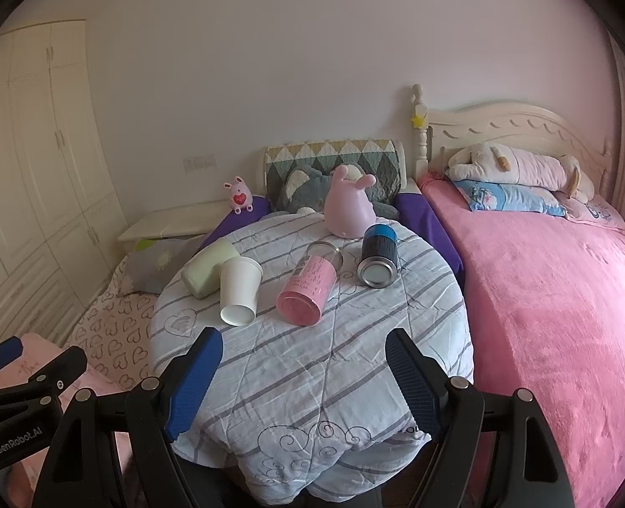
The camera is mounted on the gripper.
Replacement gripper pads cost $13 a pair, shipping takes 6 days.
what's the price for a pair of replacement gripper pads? A pair of replacement gripper pads costs $13.
What distance is the surface at (419, 212) from the camera at? 945 mm from the camera.
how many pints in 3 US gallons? There are 24 US pints in 3 US gallons.
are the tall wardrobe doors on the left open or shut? shut
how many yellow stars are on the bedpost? There is one yellow star on the bedpost.
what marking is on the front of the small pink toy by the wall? a red heart
By what amount is the green cup seen at (208, 267) deeper than the round table seen at (266, 388)? It's 141 mm deeper.
Give me the range from the camera to the blue can seen at (377, 255). 392 mm from the camera.
